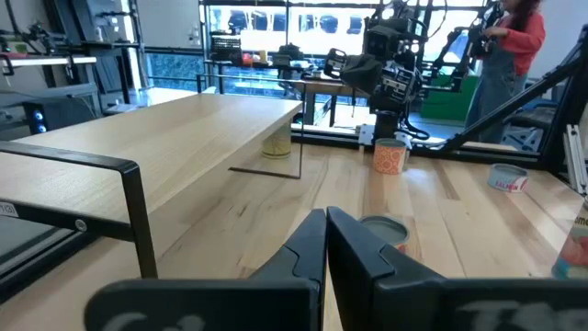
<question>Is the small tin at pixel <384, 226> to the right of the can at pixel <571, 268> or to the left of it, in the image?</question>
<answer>Left</answer>
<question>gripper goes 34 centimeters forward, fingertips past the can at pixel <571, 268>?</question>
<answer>Yes</answer>
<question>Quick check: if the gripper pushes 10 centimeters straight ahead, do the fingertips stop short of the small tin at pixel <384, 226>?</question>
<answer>Yes</answer>
